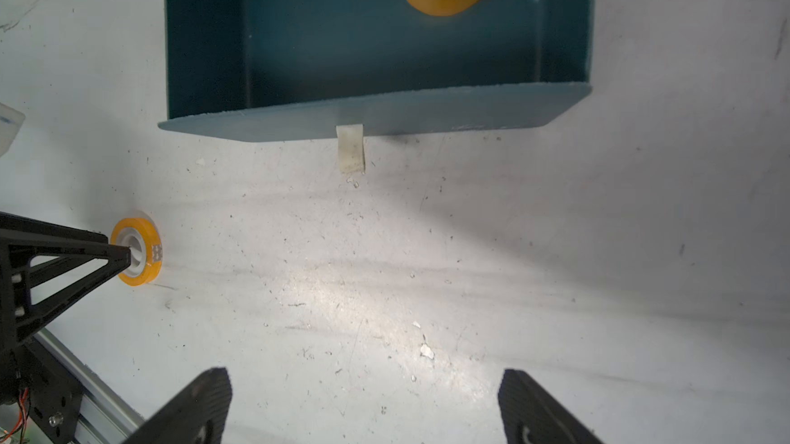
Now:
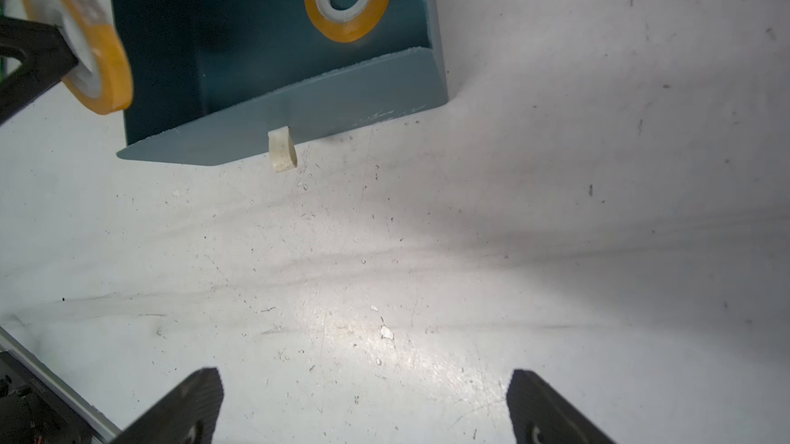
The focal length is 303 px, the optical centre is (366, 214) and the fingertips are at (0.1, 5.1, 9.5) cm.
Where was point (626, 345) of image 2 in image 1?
[685, 409]
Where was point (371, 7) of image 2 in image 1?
out of view
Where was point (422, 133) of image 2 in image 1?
[502, 152]
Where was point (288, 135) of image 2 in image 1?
[362, 134]
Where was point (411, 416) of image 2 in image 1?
[441, 436]
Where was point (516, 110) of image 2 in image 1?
[616, 149]
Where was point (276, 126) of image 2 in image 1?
[348, 123]
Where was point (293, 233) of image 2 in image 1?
[335, 230]
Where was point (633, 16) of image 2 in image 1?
[775, 71]
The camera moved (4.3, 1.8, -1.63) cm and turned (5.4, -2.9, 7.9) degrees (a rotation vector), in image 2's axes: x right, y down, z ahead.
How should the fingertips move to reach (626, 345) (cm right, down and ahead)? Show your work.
Same point in image 1: (685, 409)
Lens distortion: small
Corrected for the turn = (685, 409) rotated by (-5.4, 2.9, -7.9) degrees = (772, 412)
Disparity in x = 772 - 626 = 146 px
Pixels from centre = 772 - 366 = 406 px
Depth = (focal length * move right - pixels from centre * move ahead) / disparity = (303 * 4.3 - 406 * (-1.63)) / 146 = (1302.9 - (-661.78)) / 146 = 1964.68 / 146 = 13.5 cm
Right of the camera ≈ 11.7 cm
Down from the camera ≈ 5.4 cm
Offset = (right, down, depth) - fingertips = (11.7, 5.4, 13.5) - (0.1, 5.1, 9.5) = (11.6, 0.3, 4.0) cm
Between the fingers? no
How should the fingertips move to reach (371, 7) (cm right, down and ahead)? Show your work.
Same point in image 1: out of view, so can't triangulate
Depth ≈ 17.5 cm
Right of the camera ≈ 0.3 cm
Down from the camera ≈ -11.2 cm
Offset = (right, down, depth) - fingertips = (0.3, -11.2, 17.5) - (0.1, 5.1, 9.5) = (0.2, -16.3, 8.0) cm
Between the fingers? no
